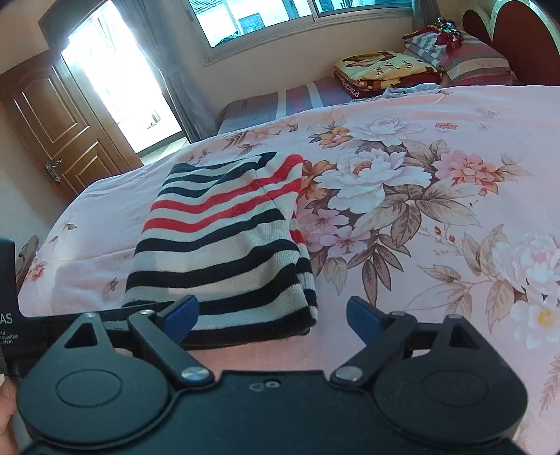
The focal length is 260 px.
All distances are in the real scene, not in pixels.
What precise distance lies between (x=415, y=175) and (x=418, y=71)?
115.3 centimetres

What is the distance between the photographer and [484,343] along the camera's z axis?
0.200 feet

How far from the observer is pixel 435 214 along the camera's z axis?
0.755 feet

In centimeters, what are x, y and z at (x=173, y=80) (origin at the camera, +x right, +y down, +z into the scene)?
(-72.2, -112.5, 149.5)

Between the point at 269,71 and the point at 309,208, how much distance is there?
1.71 metres

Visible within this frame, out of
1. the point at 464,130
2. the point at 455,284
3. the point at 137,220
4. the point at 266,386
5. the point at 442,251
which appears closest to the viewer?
the point at 266,386

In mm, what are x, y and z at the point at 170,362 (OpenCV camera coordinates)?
(-28, 33, 61)

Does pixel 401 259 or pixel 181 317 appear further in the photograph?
pixel 401 259

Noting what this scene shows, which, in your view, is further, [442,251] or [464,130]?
[464,130]

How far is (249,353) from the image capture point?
0.689 ft

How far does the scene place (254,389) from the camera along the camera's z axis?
0.05 metres

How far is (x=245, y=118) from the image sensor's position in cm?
142.8

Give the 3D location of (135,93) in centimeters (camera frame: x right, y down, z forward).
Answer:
(-187.4, -195.2, 272.7)

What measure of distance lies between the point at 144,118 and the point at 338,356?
382.2 centimetres

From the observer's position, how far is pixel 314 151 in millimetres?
385

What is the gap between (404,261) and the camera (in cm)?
21.1

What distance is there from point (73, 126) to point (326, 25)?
6.845 feet

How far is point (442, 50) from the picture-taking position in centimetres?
87.0

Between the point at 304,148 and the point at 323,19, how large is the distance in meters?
1.66

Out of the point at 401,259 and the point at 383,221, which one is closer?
the point at 401,259

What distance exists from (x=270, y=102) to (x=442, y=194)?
152.0 centimetres

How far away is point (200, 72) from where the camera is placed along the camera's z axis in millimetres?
1572

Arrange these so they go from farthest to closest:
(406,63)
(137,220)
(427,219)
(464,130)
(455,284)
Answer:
(406,63)
(137,220)
(464,130)
(427,219)
(455,284)
